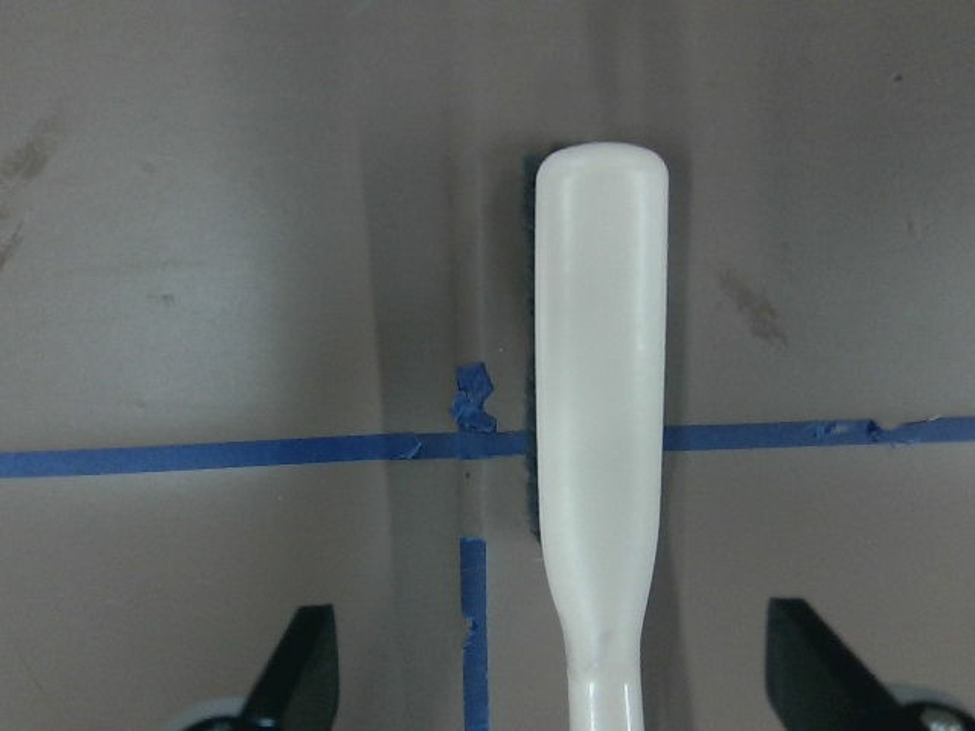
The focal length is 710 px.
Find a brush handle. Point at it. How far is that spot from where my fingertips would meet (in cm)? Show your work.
Where the fingertips would meet: pixel (546, 621), depth ≈ 16.0 cm
Brush handle: pixel (600, 204), depth ≈ 19.6 cm
Forward = object depth − fingertip depth = 19.6 − 16.0 = 3.6 cm
Right of the fingertips ≈ 1.8 cm
Down from the fingertips ≈ -10.3 cm
Straight-line distance = √(forward² + right² + down²) = √(3.6² + 1.8² + (-10.3)²) = 11.1 cm
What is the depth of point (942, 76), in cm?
24.7
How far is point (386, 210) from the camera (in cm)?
24.9
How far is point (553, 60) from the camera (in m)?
0.24
